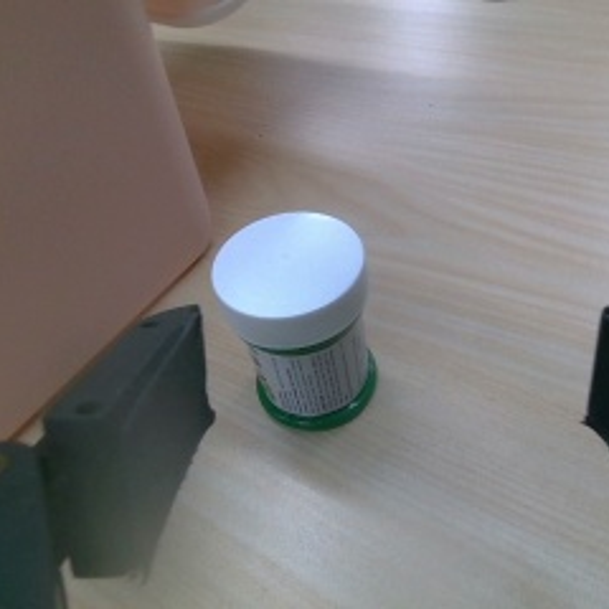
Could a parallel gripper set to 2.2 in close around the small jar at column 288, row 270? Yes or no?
Yes
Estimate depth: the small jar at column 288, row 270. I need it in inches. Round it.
5 in
